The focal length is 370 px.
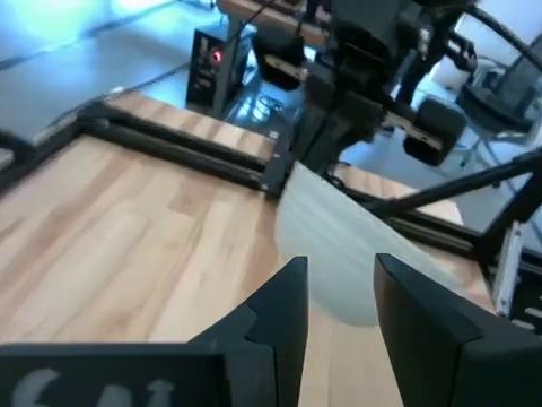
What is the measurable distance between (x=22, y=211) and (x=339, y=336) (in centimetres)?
42.4

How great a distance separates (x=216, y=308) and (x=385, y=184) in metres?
0.490

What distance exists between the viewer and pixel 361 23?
0.244 m

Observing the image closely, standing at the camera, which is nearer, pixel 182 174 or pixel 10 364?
pixel 10 364

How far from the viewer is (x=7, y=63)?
2.472m

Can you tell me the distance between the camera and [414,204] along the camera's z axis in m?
0.602

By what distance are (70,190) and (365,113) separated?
430 millimetres

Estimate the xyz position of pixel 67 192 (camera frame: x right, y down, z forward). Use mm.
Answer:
(-276, -14, 526)

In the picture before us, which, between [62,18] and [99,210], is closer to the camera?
[99,210]

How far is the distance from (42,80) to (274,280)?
285.1 centimetres

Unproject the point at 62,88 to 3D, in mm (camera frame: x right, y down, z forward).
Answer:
(-1297, -718, 2420)

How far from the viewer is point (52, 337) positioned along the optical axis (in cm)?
37.2

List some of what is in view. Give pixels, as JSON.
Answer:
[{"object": "white bowl", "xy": [331, 231]}]

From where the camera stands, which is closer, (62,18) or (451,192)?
(451,192)

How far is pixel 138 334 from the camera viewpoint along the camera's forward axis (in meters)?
0.396

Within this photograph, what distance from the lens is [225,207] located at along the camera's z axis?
58.5 cm

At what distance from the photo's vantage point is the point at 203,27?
2539 mm

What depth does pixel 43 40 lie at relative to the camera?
2865mm
